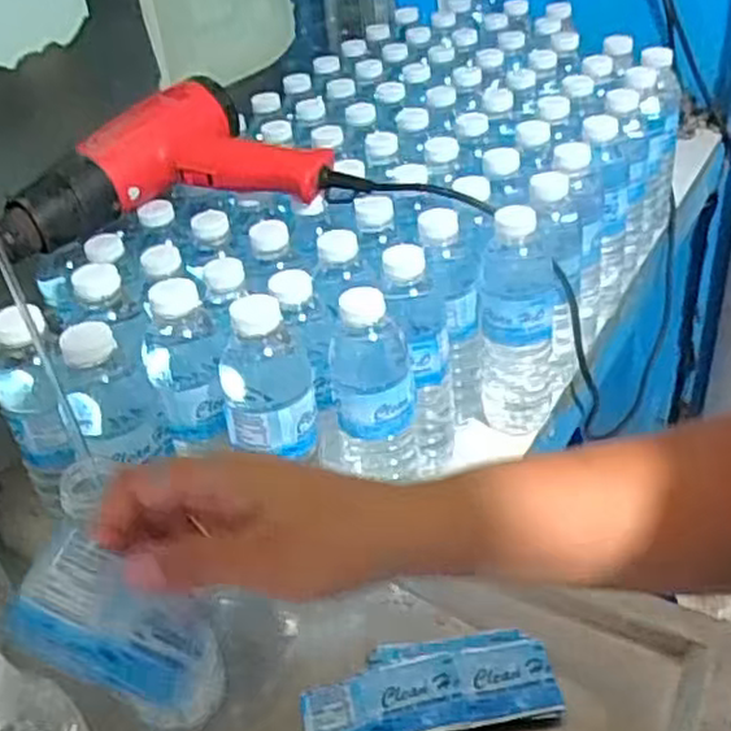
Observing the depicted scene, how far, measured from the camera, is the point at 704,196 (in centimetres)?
125.3

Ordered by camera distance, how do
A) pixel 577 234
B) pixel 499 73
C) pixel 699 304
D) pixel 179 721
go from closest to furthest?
pixel 179 721, pixel 577 234, pixel 499 73, pixel 699 304

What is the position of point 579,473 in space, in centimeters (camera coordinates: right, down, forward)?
(9.2, 4.6, 36.0)

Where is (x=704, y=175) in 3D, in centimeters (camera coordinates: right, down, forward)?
(48.7, -27.3, 121.0)

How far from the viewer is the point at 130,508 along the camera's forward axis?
324 millimetres

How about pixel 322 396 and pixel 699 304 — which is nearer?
pixel 322 396

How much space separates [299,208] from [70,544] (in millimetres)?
435

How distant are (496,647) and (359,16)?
0.98m

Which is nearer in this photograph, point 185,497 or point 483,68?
point 185,497

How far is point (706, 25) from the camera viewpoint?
1.13 metres

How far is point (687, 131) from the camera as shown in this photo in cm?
116.8

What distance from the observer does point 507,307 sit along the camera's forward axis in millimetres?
664

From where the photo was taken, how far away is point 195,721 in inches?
19.66

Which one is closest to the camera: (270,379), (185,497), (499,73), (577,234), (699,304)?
(185,497)

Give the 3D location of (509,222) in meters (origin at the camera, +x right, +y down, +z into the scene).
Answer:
(0.111, -0.110, 0.643)

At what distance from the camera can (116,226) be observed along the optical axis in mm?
692

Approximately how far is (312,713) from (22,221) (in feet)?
1.42

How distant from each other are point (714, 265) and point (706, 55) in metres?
0.35

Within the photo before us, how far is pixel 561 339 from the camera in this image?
754 millimetres

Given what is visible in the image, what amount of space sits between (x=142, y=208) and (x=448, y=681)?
1.499 feet

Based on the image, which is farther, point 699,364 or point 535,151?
point 699,364

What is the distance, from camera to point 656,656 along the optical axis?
1.711 feet

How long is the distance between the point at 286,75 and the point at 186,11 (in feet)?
0.43
